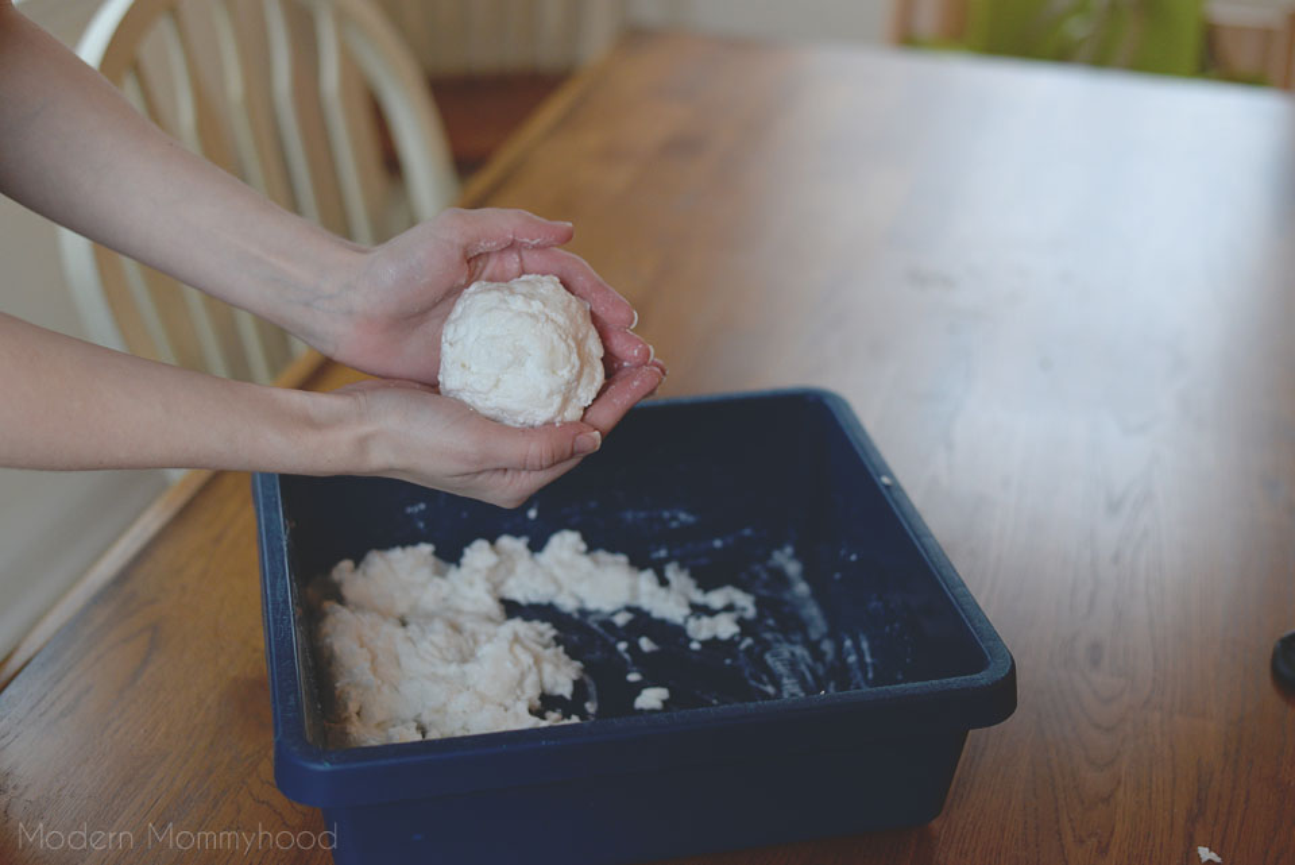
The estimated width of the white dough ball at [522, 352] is 3 inches.
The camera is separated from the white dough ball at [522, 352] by 35 inches.
